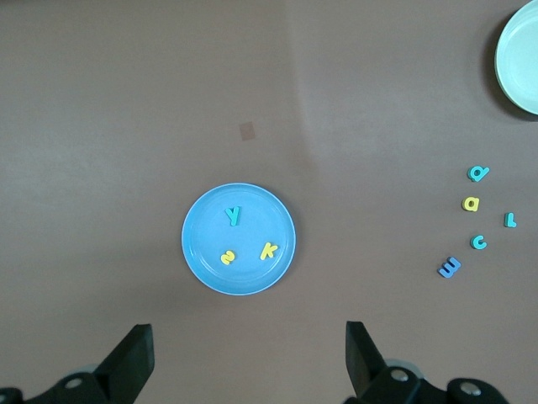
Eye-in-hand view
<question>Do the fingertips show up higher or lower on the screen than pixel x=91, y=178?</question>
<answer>lower</answer>
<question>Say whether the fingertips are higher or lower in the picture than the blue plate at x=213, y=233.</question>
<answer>lower</answer>
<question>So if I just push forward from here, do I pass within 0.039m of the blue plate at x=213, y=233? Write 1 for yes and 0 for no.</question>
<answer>0</answer>
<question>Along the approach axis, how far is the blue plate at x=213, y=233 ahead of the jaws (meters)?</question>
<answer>approximately 0.418m</answer>
